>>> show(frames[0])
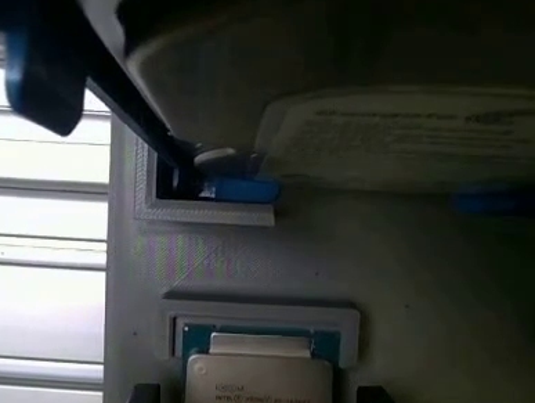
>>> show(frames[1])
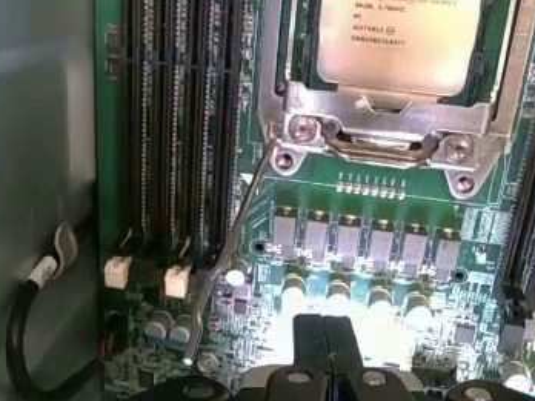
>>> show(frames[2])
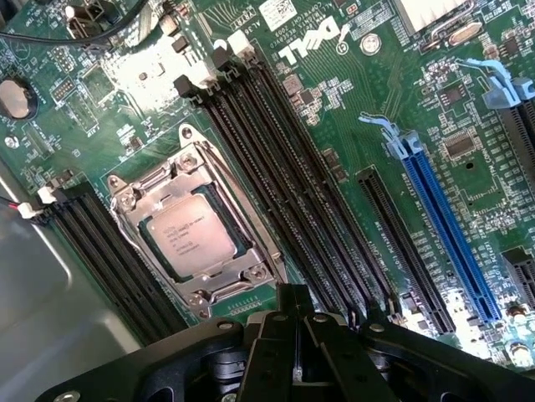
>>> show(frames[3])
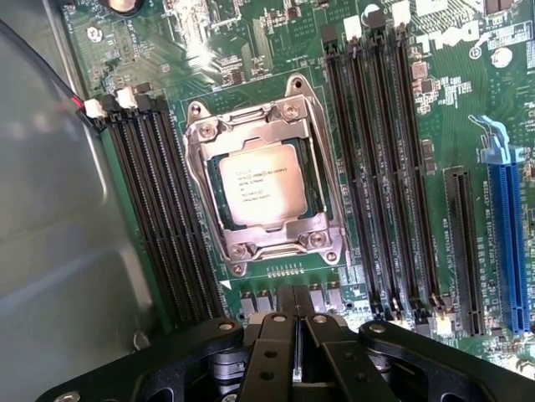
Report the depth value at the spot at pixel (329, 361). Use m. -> 0.083 metres.
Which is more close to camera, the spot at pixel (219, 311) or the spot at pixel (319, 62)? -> The spot at pixel (319, 62).
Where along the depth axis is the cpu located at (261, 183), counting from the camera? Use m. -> 0.176 metres.
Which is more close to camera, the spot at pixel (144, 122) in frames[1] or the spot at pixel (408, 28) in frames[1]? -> The spot at pixel (408, 28) in frames[1].
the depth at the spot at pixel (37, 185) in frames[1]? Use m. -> 0.181 metres.
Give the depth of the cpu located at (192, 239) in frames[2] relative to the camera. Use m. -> 0.178 metres.
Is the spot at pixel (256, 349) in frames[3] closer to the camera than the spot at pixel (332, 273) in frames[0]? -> Yes.
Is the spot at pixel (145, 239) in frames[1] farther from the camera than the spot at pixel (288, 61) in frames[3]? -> Yes.
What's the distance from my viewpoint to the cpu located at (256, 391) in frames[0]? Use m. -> 0.148 metres.
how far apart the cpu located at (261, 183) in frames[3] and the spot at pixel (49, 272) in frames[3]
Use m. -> 0.110 metres.
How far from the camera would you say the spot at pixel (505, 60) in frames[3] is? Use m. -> 0.149 metres.
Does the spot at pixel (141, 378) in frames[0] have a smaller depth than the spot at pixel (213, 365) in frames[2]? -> No.
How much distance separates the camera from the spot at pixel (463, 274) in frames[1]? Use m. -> 0.199 metres.
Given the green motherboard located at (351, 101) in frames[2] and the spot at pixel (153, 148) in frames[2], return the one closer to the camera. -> The green motherboard located at (351, 101) in frames[2].
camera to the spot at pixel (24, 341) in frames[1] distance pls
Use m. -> 0.180 metres.
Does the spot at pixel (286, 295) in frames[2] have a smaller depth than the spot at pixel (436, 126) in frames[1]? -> Yes.
